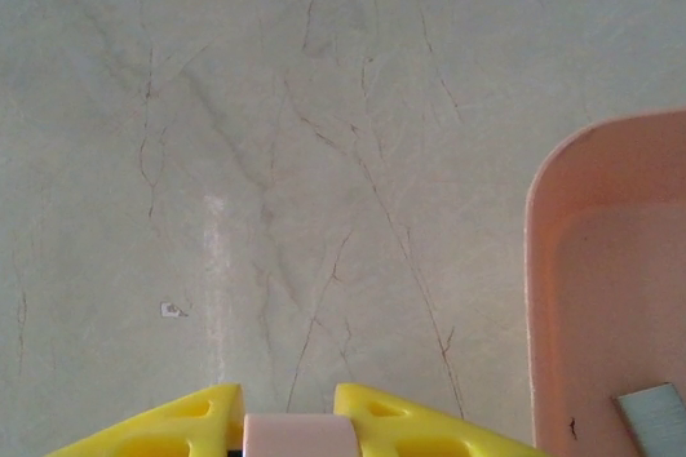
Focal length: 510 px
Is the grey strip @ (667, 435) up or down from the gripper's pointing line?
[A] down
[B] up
A

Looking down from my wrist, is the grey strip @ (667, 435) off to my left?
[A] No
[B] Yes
A

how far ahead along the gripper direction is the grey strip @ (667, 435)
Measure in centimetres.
1.3cm

